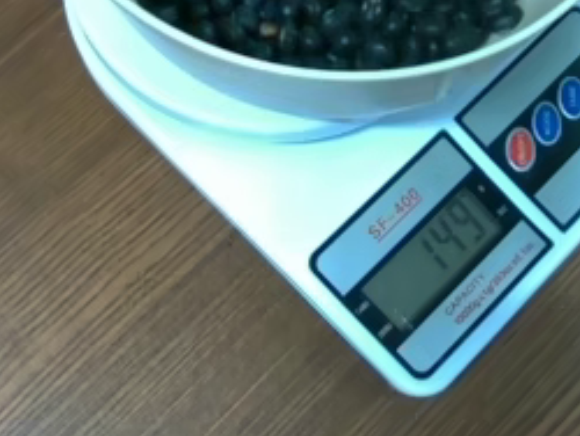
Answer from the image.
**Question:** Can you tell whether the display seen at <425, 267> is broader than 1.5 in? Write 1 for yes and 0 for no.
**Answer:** 0

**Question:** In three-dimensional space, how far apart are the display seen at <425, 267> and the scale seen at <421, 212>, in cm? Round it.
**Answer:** 2

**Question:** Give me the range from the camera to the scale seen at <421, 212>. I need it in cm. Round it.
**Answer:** 26

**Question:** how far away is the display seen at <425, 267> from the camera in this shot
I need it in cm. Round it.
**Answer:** 25

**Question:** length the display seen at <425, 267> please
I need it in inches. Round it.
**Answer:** 2

